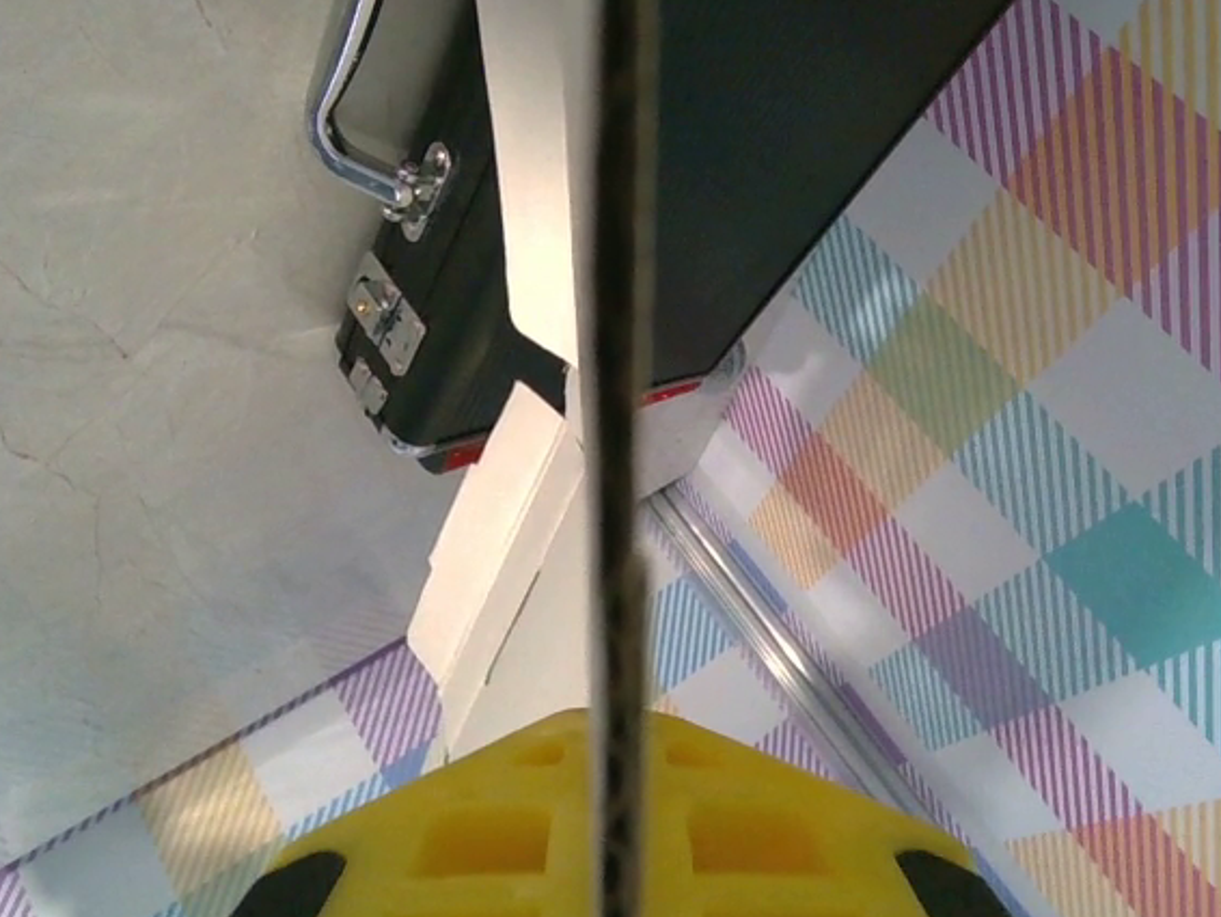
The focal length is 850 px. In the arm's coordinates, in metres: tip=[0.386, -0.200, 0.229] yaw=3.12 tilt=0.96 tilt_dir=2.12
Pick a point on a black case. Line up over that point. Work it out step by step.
Black case: at (797, 93)
Going straight down, the gripper lands: above the image
Gap right in the image ≈ 0.177 m
Gap up in the image ≈ -0.127 m
Image right, in the arm's axes = (cos(yaw), sin(yaw)) = (cos(3.12), sin(3.12)) = (-1.000, 0.022)
Image up, in the arm's axes = (-sin(yaw), cos(yaw)) = (-0.022, -1.000)
Move = gap right · image right + gap up · image up = 0.177 · (-1.000, 0.022) + (-0.127) · (-0.022, -1.000) = (-0.174, 0.131) m
Target = tip + move = (0.386, -0.200) + (-0.174, 0.131) = (0.212, -0.069) m
Distance to move = √((-0.174)² + 0.131²) = 0.218 m
Lined up before the move (within 0.02 m)? 0.218 ≥ 0.02, so no
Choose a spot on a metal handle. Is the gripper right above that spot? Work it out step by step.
Metal handle: at (333, 89)
Going straight down, the gripper lands: above the image
Gap right in the image ≈ 0.047 m
Gap up in the image ≈ -0.094 m
Image right, in the arm's axes = (cos(yaw), sin(yaw)) = (cos(3.12), sin(3.12)) = (-1.000, 0.022)
Image up, in the arm's axes = (-sin(yaw), cos(yaw)) = (-0.022, -1.000)
Move = gap right · image right + gap up · image up = 0.047 · (-1.000, 0.022) + (-0.094) · (-0.022, -1.000) = (-0.045, 0.095) m
Target = tip + move = (0.386, -0.200) + (-0.045, 0.095) = (0.341, -0.105) m
Distance to move = √((-0.045)² + 0.095²) = 0.105 m
Lined up (within 0.02 m)? 0.105 ≥ 0.02, so no
